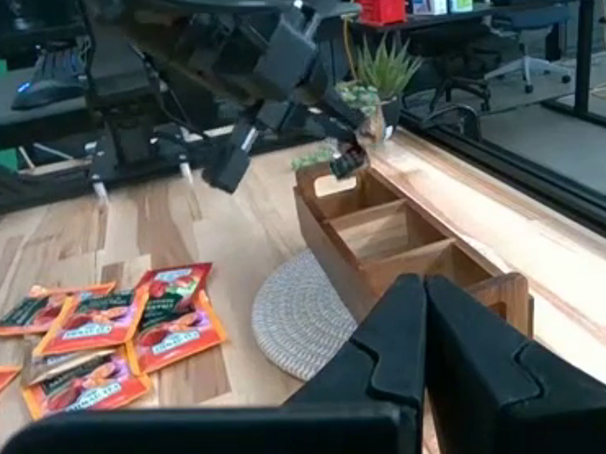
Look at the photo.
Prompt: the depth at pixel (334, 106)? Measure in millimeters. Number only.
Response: 414

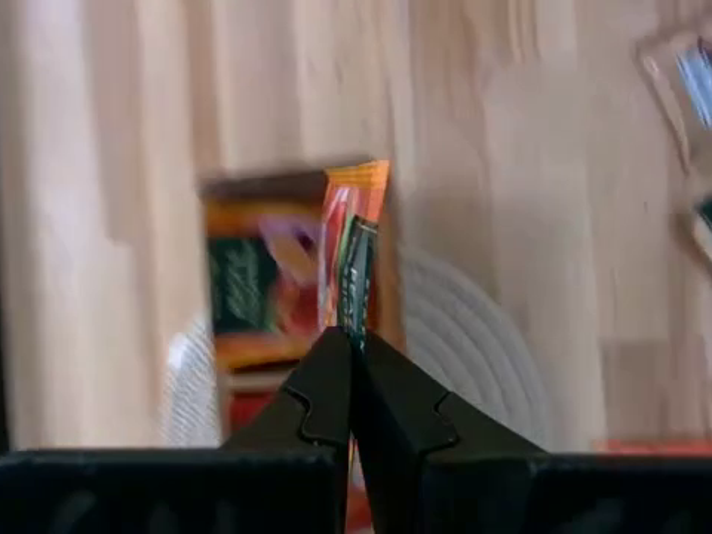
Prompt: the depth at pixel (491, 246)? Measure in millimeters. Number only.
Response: 239

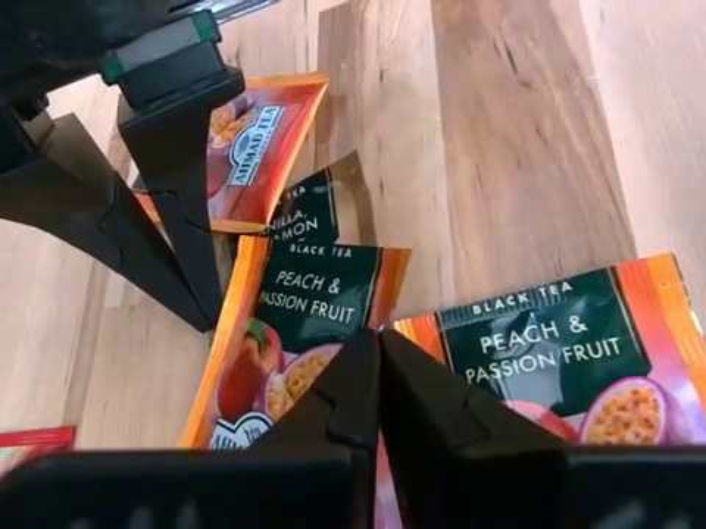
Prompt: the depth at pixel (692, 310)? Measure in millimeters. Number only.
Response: 107

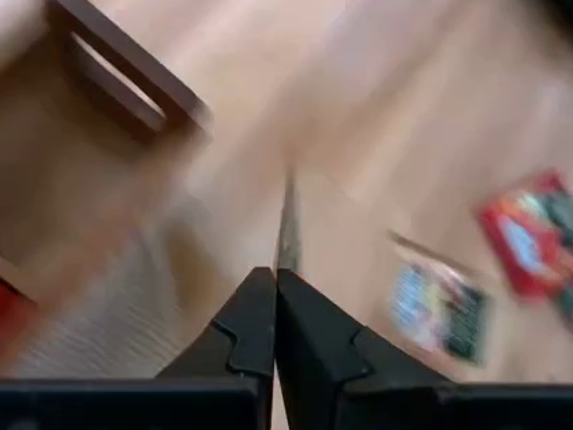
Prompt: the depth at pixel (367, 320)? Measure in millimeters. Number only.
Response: 247

